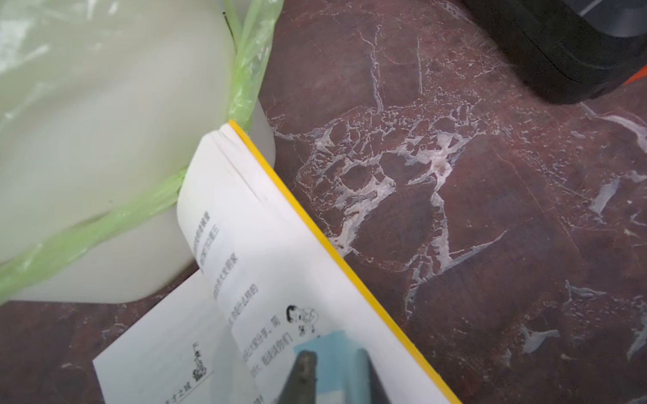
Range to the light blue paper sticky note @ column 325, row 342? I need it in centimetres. 10.4 centimetres.
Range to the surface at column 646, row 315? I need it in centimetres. 17.8 centimetres.
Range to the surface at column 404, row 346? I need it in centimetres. 9.4 centimetres.
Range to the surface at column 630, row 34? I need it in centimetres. 17.1 centimetres.
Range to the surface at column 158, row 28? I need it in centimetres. 9.9 centimetres.
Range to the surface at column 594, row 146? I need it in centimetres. 22.1 centimetres.
